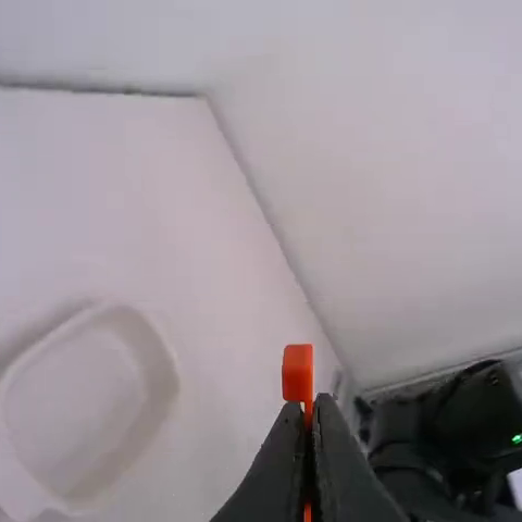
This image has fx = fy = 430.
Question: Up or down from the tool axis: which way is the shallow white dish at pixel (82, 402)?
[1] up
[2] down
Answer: 2

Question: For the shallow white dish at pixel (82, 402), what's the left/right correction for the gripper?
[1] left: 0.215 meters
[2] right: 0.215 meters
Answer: 1

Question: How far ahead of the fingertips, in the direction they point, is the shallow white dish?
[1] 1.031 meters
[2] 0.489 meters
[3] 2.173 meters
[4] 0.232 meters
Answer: 4

